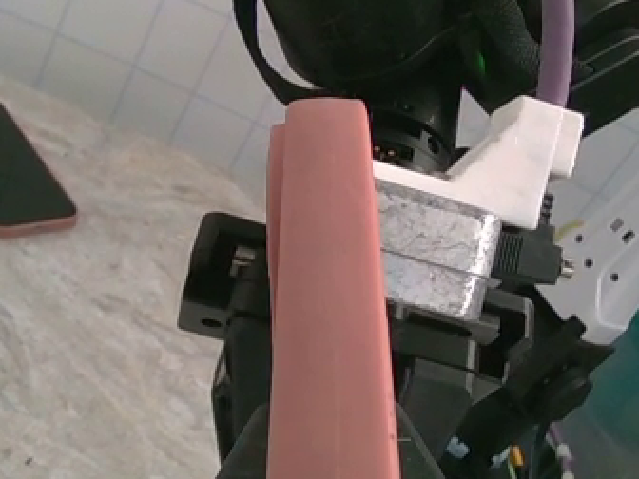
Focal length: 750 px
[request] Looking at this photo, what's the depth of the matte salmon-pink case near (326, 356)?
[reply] I'd estimate 7.7 cm.
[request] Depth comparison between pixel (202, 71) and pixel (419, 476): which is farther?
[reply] Pixel (202, 71) is further.
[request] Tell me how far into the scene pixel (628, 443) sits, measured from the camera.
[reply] Looks like 69.4 cm.
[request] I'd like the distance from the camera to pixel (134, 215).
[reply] Depth: 60.0 cm.
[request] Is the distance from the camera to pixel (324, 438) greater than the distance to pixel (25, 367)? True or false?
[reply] false
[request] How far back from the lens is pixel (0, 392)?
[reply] The depth is 42.7 cm.
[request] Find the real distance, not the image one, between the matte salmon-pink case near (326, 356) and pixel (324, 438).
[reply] Roughly 0.9 cm.
